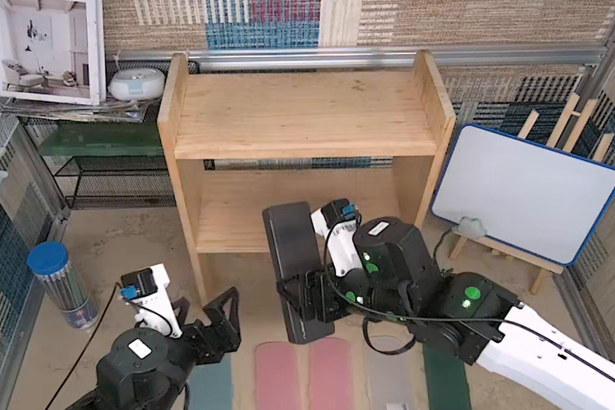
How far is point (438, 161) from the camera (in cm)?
71.6
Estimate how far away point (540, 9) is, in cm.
91.2
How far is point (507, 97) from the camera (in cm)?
106.6
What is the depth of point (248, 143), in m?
0.709
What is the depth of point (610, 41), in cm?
93.6
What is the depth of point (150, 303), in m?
0.591
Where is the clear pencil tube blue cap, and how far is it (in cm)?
(49, 261), 86.6 cm
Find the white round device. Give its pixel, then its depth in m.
(135, 84), 0.876 m
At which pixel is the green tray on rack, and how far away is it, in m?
(67, 139), 1.010 m
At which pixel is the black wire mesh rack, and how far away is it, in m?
(84, 181), 1.200 m
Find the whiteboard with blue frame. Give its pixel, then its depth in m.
(555, 203), 0.923 m
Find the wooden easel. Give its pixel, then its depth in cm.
(578, 135), 90.0 cm
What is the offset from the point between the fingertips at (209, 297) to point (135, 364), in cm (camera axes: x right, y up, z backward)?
-4.3, -4.5, 21.0
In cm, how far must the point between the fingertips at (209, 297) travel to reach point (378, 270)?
27.1
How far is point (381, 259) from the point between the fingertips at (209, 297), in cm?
28.0
